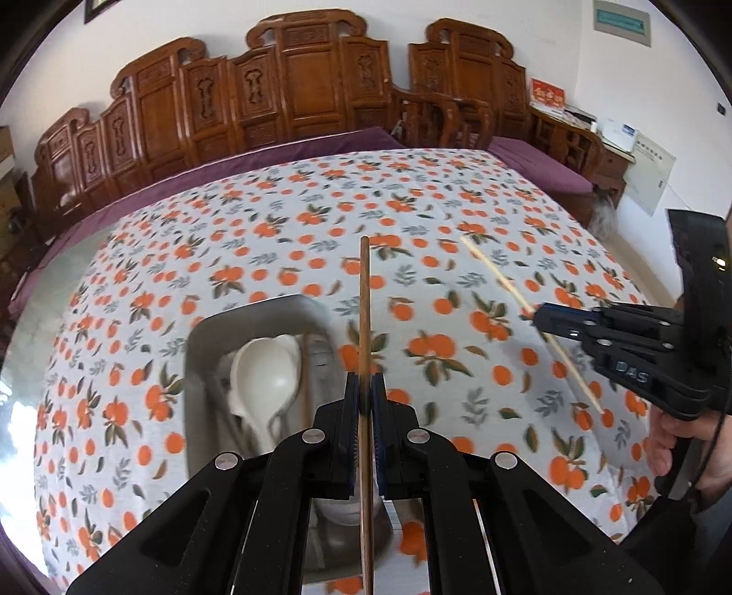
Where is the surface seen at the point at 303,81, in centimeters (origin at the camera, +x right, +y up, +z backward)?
(-26.6, 97.8, -87.8)

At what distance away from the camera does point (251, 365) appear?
20.0 centimetres

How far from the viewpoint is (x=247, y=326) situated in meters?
0.235

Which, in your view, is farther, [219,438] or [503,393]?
[503,393]

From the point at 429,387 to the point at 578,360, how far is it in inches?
7.00

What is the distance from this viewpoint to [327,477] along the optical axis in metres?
0.068

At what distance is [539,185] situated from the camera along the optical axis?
783 mm

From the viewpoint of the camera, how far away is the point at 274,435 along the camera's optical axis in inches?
7.87

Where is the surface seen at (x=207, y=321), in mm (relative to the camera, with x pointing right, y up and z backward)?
(-134, -8, -212)

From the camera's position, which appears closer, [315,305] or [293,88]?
[315,305]

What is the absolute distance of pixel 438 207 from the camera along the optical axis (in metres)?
0.419

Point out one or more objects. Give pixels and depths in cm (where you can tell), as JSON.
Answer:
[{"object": "pale chopstick", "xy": [498, 274], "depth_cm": 32.0}, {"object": "metal tray", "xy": [201, 338], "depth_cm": 21.3}, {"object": "dark brown chopstick", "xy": [364, 302]}, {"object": "white spoon", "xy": [264, 365], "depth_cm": 21.0}]

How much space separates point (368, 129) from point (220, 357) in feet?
3.824

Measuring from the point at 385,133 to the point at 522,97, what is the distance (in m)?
0.897

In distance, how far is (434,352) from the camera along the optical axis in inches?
9.99

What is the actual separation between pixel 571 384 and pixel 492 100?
1492 millimetres

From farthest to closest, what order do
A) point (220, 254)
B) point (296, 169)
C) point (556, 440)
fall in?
point (296, 169) → point (220, 254) → point (556, 440)

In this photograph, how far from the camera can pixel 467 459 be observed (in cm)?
7.3
